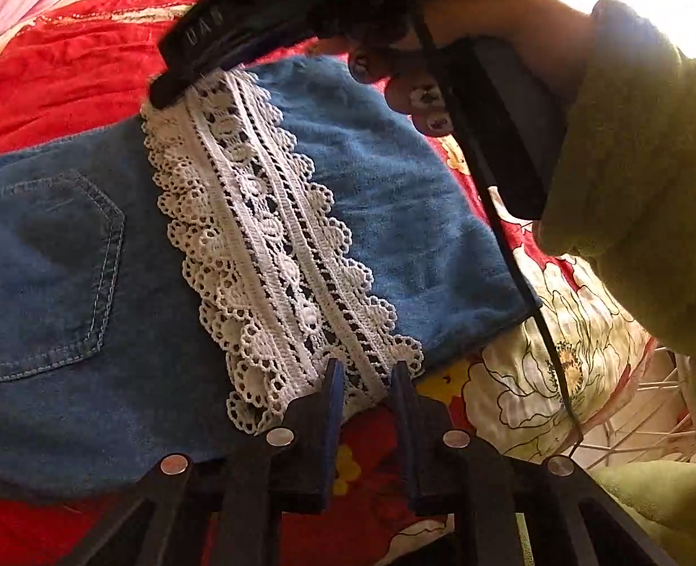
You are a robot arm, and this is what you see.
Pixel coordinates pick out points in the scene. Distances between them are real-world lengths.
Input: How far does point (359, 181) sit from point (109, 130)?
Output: around 6 inches
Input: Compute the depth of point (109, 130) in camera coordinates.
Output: around 6 inches
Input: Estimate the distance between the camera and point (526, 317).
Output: around 7 inches
